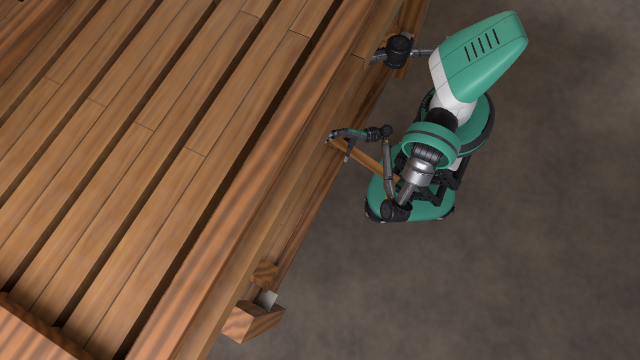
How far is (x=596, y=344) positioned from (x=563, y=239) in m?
0.63

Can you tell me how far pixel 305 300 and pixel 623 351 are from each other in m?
1.91

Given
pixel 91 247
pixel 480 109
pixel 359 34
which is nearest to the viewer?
pixel 91 247

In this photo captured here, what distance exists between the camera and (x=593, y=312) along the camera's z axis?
2162 mm

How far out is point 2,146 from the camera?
3.193 ft

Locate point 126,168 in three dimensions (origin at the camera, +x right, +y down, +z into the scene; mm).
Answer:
(-508, -30, 927)

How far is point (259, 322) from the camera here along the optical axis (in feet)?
4.56

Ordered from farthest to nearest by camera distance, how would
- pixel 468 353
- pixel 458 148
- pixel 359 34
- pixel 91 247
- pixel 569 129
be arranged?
1. pixel 569 129
2. pixel 468 353
3. pixel 458 148
4. pixel 359 34
5. pixel 91 247

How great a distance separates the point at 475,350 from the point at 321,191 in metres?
1.43

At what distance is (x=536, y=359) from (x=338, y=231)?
1.40 metres

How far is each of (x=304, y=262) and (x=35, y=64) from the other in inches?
69.21

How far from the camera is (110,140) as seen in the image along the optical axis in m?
0.96

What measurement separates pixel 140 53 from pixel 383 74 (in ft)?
3.97

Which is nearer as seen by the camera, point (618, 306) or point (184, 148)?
point (184, 148)

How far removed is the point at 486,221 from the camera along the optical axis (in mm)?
2373

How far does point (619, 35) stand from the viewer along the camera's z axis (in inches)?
107.95

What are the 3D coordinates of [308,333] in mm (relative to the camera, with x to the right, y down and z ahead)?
(-73, 969, 2233)

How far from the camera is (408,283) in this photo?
228.5cm

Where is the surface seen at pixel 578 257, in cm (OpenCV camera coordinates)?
(165.6, 49.6, 226.5)

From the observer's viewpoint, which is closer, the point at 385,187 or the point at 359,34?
the point at 359,34

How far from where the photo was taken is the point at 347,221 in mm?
2436

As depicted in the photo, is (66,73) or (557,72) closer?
(66,73)

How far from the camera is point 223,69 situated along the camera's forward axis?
100.3 centimetres
